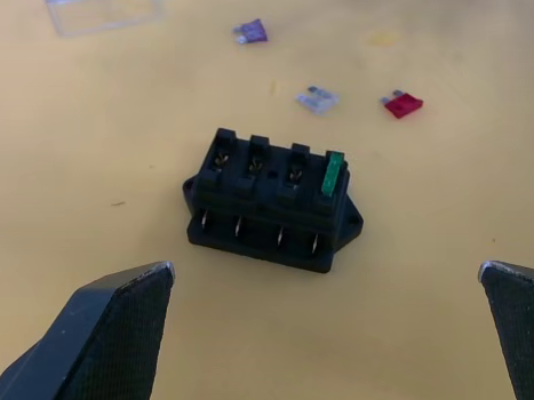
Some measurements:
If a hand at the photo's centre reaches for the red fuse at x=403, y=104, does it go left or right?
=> Right.
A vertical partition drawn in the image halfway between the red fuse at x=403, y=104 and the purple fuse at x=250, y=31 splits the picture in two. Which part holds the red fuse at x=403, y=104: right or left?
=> Right.
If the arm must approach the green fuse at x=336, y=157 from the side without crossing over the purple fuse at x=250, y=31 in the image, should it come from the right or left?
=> Right.
